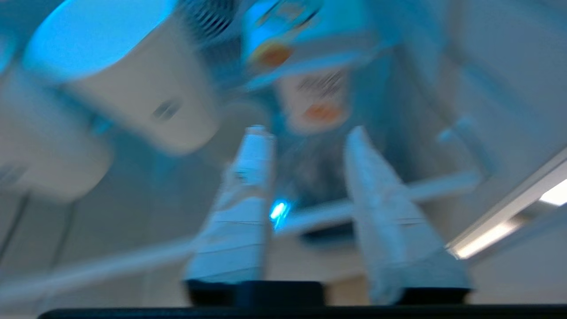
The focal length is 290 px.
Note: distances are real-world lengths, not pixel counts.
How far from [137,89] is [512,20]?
0.540ft

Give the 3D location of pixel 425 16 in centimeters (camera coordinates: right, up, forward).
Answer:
(7.5, 7.7, 15.4)

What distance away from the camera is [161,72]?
14.7 cm

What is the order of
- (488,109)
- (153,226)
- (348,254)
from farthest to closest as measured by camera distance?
(153,226)
(348,254)
(488,109)

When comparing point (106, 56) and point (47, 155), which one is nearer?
point (106, 56)

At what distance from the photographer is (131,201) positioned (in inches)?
13.02

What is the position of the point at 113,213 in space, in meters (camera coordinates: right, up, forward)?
(-0.179, -0.055, 0.300)

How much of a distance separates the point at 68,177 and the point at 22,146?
38mm

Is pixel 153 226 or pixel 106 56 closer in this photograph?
pixel 106 56

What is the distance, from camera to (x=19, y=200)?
0.207m

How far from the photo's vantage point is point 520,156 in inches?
4.79

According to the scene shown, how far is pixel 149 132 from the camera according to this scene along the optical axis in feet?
0.600

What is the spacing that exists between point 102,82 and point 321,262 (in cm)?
24.6

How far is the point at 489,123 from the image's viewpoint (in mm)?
134

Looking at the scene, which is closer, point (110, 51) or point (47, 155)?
point (110, 51)

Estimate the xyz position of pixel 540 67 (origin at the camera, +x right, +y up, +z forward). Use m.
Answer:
(0.088, 0.032, 0.099)

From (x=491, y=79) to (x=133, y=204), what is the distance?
1.142 ft

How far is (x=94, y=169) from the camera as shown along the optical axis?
0.204 m

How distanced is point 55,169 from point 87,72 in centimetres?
9.1

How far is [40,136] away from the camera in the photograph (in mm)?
166

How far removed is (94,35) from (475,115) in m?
0.189

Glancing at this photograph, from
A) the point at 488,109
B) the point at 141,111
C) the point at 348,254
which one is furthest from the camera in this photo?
the point at 348,254

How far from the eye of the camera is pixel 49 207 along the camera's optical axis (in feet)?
0.748
